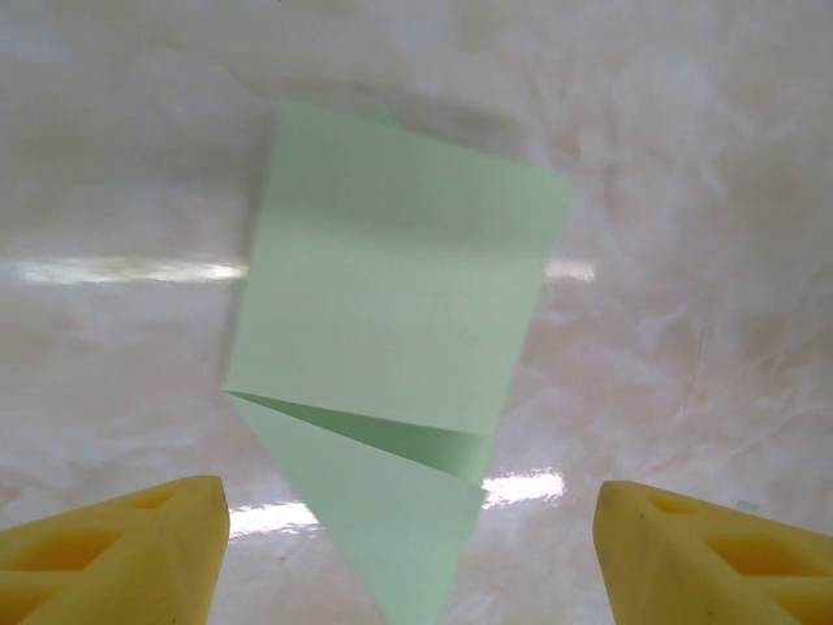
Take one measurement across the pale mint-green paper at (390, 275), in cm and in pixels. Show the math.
Physical span ≈ 14.4 cm
Edge pixels: (319, 519), (431, 140)
Span in the image = √((431 − 319)² + (519 − 140)²) = 395 px
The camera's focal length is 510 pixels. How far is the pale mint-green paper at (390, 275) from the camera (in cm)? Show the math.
Depth = focal length × physical span ÷ span in the image = 510 × 14.4 ÷ 395 = 18.6 cm
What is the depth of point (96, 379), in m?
0.166
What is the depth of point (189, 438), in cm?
17.6
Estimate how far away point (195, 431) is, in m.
0.176
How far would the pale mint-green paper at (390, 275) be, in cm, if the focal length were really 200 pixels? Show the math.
Depth = focal length × physical span ÷ span in the image = 200 × 14.4 ÷ 395 = 7.3 cm
